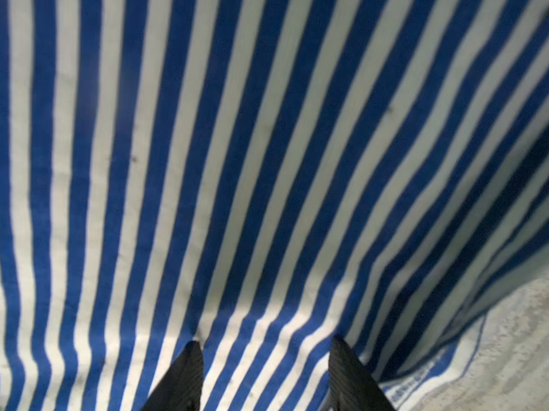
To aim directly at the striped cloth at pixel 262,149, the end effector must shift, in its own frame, up.
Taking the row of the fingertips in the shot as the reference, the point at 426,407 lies below it.
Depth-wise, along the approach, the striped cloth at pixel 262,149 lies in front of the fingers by 0.4 in.
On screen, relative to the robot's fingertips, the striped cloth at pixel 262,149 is higher.
